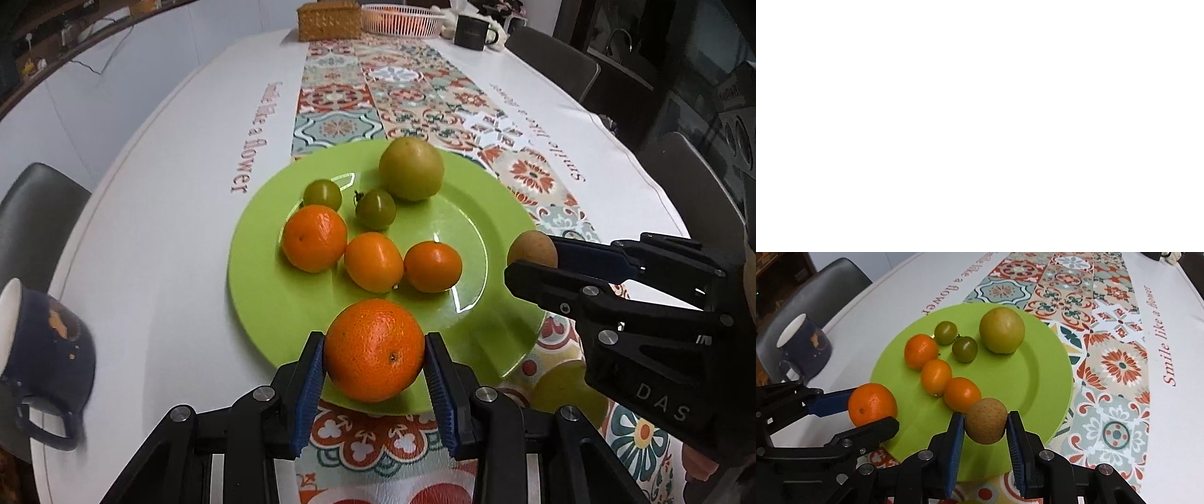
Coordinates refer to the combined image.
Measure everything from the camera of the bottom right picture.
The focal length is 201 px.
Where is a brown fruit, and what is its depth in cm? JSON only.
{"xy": [986, 420], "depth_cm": 10.7}
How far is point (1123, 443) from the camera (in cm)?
14.9
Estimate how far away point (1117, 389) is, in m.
0.19
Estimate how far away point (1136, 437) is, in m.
0.15
